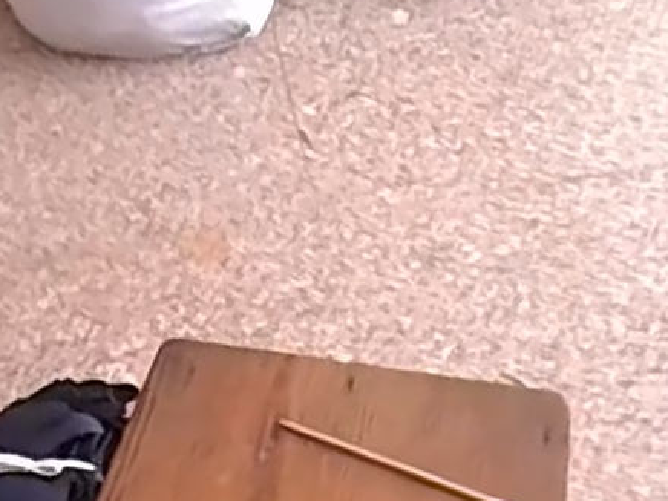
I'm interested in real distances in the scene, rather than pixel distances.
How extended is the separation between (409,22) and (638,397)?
2.268 feet

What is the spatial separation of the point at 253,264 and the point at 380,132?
0.892ft

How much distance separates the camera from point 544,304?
1.139 meters

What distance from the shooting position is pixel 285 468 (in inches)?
20.84

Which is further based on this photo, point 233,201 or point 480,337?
point 233,201

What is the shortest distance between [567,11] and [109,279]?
78.5 cm

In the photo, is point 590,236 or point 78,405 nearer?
point 78,405

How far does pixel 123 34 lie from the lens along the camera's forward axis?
55.34 inches

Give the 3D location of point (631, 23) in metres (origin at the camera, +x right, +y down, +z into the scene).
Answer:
(0.433, -0.330, 1.497)

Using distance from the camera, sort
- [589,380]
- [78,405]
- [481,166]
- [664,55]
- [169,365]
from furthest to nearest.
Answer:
[664,55]
[481,166]
[589,380]
[78,405]
[169,365]

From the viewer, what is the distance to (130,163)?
1306 millimetres

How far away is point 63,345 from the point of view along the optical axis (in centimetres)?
112.0

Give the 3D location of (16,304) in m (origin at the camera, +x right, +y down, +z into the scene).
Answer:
(-0.350, 0.059, 1.159)

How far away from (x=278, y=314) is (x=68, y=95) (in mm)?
465

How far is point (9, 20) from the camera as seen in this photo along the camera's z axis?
1.471 metres

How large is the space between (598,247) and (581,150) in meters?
0.164

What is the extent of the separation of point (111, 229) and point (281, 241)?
7.87 inches

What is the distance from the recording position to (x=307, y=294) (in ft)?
3.803

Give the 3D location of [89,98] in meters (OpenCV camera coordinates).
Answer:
(-0.321, -0.199, 1.381)

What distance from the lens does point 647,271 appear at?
117.1 centimetres

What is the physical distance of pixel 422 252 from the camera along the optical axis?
1197mm

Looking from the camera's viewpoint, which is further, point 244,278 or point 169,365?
point 244,278

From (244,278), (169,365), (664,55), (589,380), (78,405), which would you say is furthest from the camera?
(664,55)
